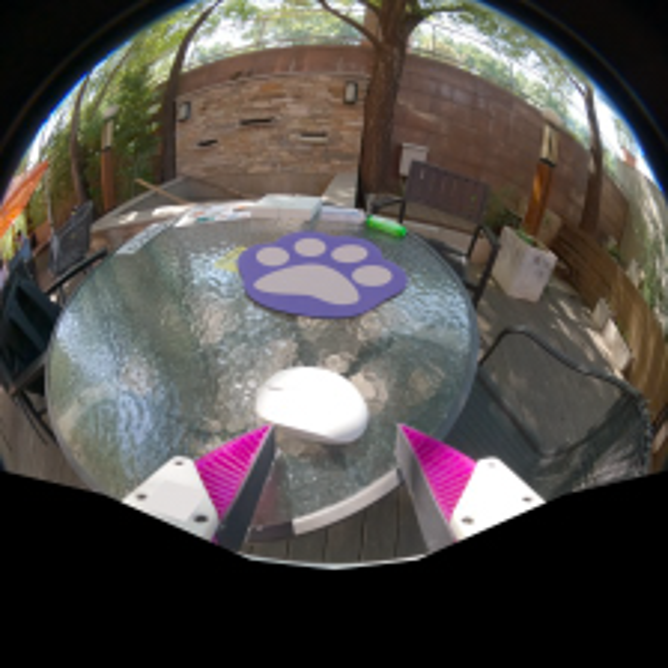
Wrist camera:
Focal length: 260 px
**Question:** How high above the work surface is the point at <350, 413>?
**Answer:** Its height is 2.6 cm.

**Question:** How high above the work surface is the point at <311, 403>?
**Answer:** It's 2.9 cm up.

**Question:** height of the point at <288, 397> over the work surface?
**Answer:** It's 2.7 cm up.

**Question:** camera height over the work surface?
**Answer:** The camera is at 21.0 cm.

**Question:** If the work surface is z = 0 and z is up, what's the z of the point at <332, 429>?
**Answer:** It's 2.6 cm up.

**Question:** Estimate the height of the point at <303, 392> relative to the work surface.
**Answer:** Its height is 2.9 cm.

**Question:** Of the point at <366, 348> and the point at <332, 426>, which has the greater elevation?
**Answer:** It's the point at <332, 426>.

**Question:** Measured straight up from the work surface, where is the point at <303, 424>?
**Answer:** It's 2.7 cm up.

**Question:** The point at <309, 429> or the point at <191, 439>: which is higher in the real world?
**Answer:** It's the point at <309, 429>.

